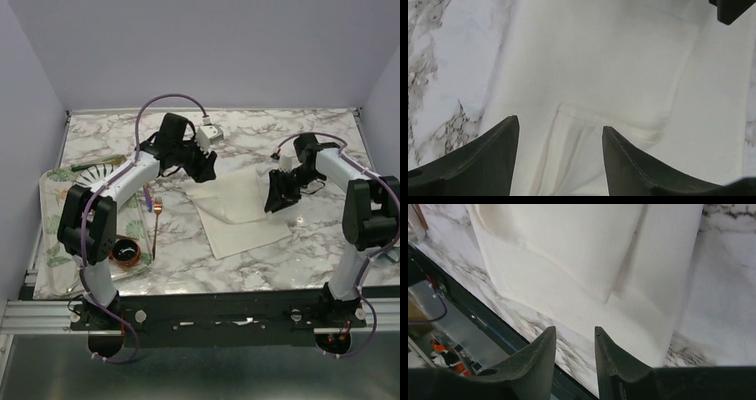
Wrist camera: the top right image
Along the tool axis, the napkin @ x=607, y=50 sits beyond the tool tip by 145 mm.
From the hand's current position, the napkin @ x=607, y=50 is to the right.
